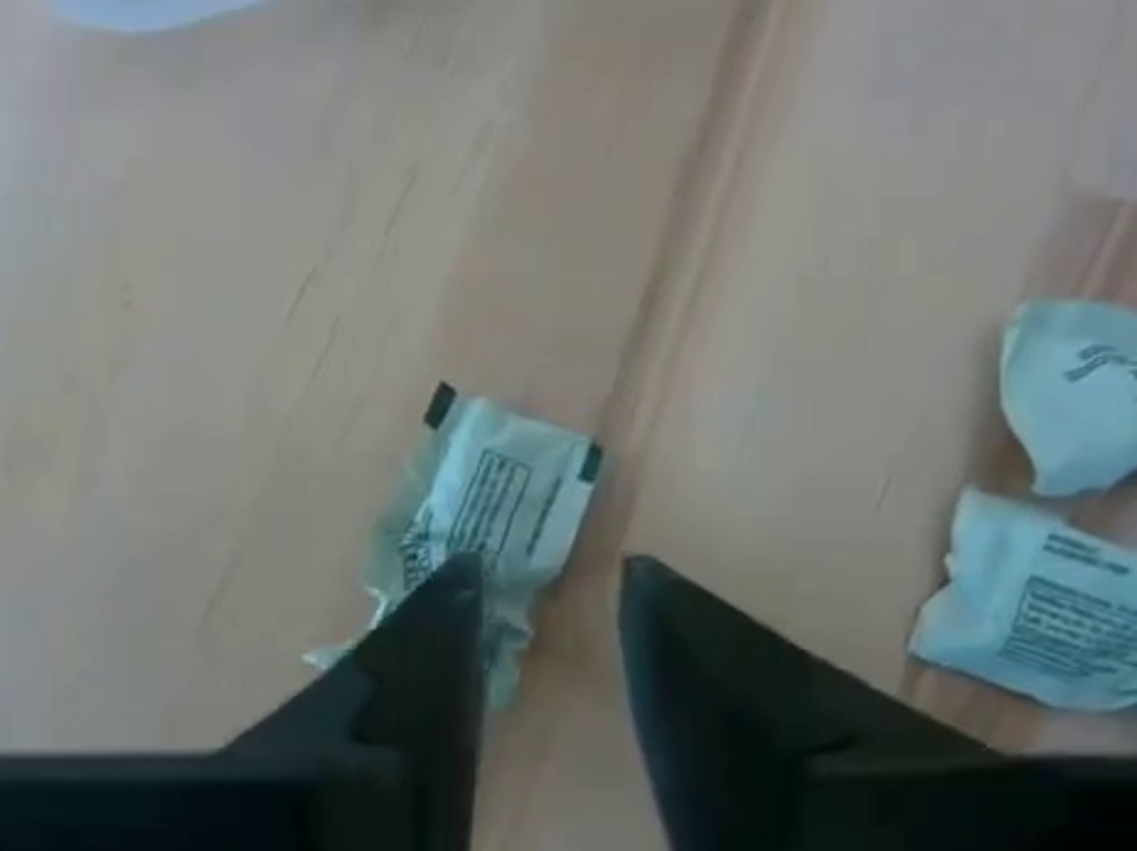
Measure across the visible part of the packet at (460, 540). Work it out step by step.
Physical size: about 2.8 cm
Endpoints: (387, 511), (553, 578)
Size in pixels = sqrt((553 - 387)^2 + (578 - 511)^2) = 179 px
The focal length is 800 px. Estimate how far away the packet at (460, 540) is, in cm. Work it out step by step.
Distance from the camera = focal length * physical size / size in pixels = 800 * 2.8 / 179 = 12.5 cm
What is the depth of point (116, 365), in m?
0.128
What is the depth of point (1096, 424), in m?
0.111
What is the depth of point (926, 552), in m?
0.121
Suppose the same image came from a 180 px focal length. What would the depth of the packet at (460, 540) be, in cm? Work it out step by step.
Distance from the camera = focal length * physical size / size in pixels = 180 * 2.8 / 179 = 2.8 cm
